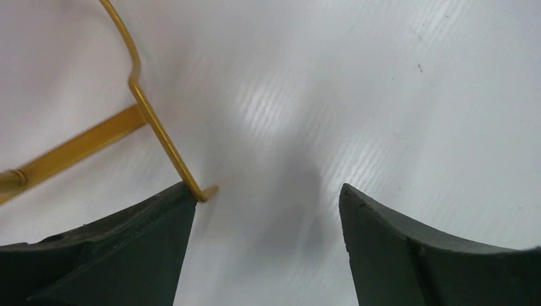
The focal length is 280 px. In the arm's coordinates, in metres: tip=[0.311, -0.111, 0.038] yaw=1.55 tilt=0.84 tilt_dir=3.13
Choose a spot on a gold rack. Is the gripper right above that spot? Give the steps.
Gold rack: pixel (21, 178)
Where the gripper would land: (268, 178)
Offset right in the picture ≈ -0.117 m
Offset up in the picture ≈ 0.007 m
Picture right, in the arm's axes = (cos(yaw), sin(yaw)) = (cos(1.55), sin(1.55)) = (0.021, 1.000)
Picture up, in the arm's axes = (-sin(yaw), cos(yaw)) = (-1.000, 0.021)
Move = offset right · picture right + offset up · picture up = -0.117 · (0.021, 1.000) + 0.007 · (-1.000, 0.021) = (-0.009, -0.117) m
New position = tip + move = (0.311, -0.111) + (-0.009, -0.117) = (0.302, -0.228) m
Length of the move = √((-0.009)² + (-0.117)²) = 0.117 m
Lined up (within 0.02 m)? 0.117 ≥ 0.02, so no
